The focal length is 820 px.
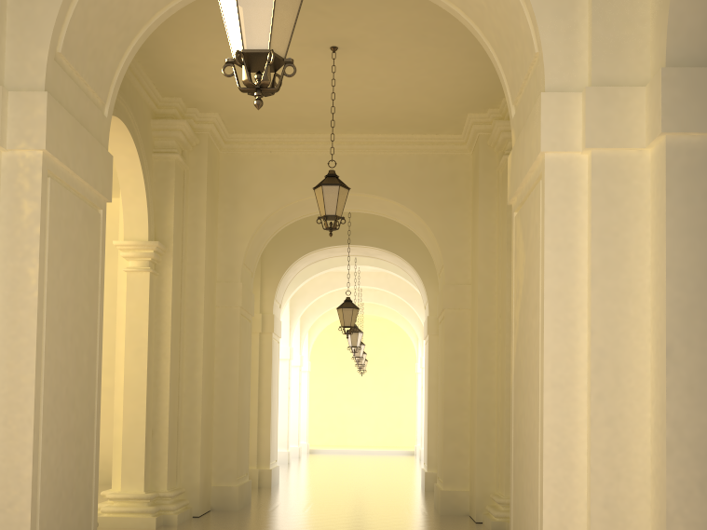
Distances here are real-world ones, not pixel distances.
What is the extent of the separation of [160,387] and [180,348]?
88 centimetres

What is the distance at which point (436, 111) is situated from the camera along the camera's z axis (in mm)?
13587

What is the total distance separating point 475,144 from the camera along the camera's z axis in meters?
14.3

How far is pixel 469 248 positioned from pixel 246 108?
445 cm

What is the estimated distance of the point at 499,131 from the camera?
12.9 m

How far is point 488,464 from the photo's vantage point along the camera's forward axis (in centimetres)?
1280

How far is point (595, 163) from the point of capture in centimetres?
581

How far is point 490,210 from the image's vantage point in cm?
1356

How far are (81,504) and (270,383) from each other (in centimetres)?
1209

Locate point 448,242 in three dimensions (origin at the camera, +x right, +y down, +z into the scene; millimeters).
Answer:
(1664, -376, 14502)

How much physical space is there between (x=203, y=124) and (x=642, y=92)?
9.22 m

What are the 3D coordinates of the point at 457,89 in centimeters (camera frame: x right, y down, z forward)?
(156, -259, 1272)

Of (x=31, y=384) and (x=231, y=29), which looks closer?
(x=231, y=29)

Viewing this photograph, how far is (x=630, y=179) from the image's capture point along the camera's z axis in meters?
5.78

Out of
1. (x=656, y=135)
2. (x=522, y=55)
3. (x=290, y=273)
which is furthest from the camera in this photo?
(x=290, y=273)

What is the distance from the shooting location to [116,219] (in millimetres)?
19415

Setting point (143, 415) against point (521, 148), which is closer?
point (521, 148)

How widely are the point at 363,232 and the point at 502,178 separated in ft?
20.5

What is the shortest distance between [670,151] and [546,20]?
136 cm

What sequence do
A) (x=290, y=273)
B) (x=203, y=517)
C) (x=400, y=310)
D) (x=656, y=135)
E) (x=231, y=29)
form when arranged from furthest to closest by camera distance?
(x=400, y=310), (x=290, y=273), (x=203, y=517), (x=656, y=135), (x=231, y=29)

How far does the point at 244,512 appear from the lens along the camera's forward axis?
13.5 meters

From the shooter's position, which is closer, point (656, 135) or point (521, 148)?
point (656, 135)

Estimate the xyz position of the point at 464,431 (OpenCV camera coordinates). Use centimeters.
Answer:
(192, 287, 1389)
